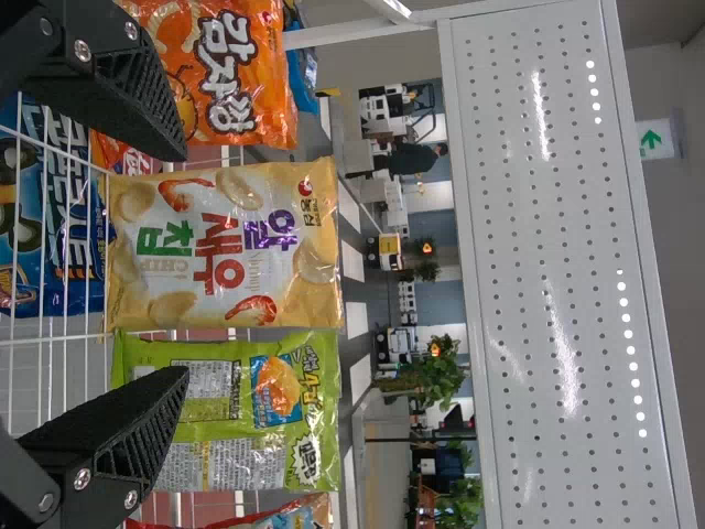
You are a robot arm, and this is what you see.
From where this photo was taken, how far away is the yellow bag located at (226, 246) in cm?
Approx. 42.0 cm
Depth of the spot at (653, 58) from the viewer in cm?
Approx. 238.1 cm
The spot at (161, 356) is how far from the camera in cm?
Approx. 40.6 cm
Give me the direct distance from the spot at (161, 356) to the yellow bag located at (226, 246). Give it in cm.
Approx. 12.0 cm
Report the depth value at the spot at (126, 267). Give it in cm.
Approx. 41.3 cm
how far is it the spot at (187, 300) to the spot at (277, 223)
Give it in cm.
Approx. 11.4 cm
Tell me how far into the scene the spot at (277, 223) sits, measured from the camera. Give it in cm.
Approx. 43.9 cm
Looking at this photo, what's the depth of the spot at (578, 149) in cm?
Approx. 45.4 cm
